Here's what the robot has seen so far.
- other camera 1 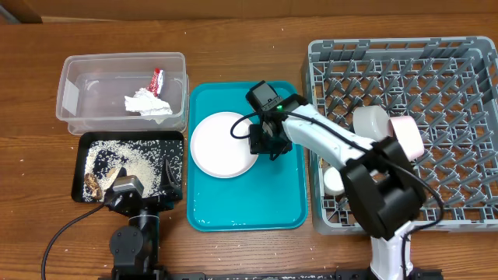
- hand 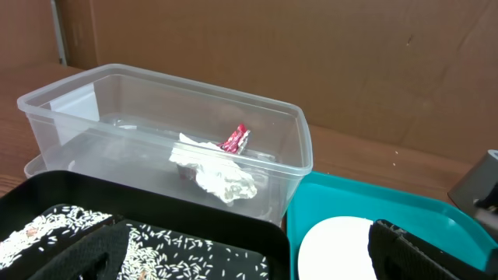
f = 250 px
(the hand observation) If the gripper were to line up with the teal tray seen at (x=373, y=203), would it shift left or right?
right
